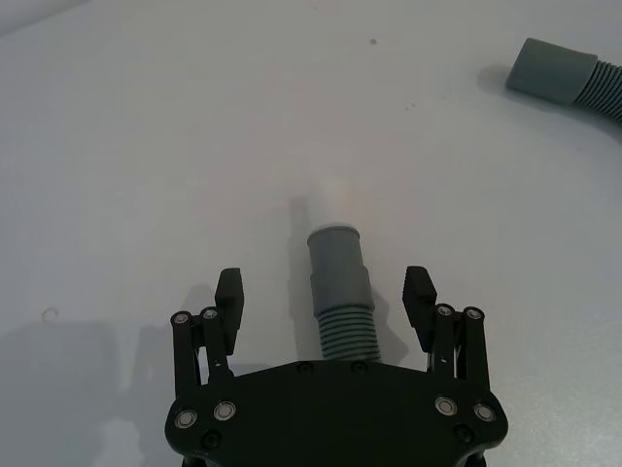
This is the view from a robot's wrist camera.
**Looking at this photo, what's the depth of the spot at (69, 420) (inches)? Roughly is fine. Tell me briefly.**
The spot at (69, 420) is at a depth of 7 inches.

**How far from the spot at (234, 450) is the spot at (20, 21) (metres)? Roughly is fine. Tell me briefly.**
The spot at (234, 450) lies at a distance from the spot at (20, 21) of about 0.33 metres.

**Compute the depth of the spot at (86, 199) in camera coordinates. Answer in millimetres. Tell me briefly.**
The camera is separated from the spot at (86, 199) by 218 millimetres.

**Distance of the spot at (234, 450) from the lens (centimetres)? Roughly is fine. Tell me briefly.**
The camera is separated from the spot at (234, 450) by 9 centimetres.

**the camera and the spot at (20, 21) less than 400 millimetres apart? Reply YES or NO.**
YES.

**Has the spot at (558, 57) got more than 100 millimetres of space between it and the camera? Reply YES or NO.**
YES.

